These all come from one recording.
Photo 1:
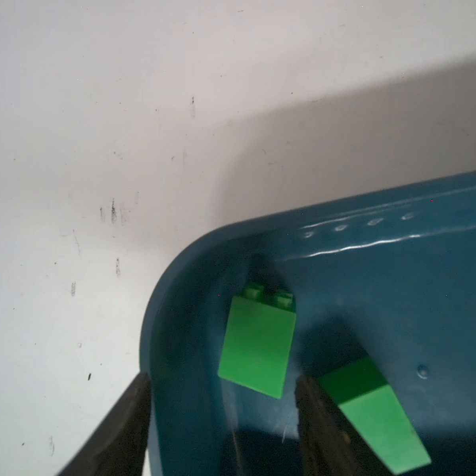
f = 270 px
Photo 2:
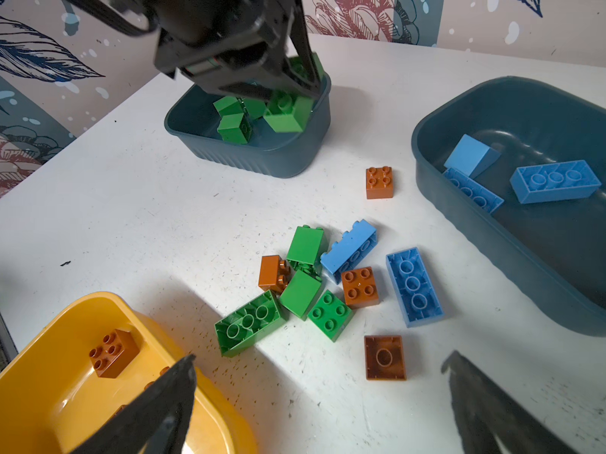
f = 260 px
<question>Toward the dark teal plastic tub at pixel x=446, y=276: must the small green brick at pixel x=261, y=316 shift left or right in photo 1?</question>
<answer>right</answer>
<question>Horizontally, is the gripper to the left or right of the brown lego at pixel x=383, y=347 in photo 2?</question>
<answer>left</answer>
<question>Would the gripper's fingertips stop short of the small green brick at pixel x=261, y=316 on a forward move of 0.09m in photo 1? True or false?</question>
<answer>false</answer>
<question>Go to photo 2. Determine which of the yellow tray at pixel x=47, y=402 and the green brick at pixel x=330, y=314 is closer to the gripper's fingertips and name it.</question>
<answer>the green brick</answer>
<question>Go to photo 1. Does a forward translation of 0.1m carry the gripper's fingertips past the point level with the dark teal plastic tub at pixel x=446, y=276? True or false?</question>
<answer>true</answer>
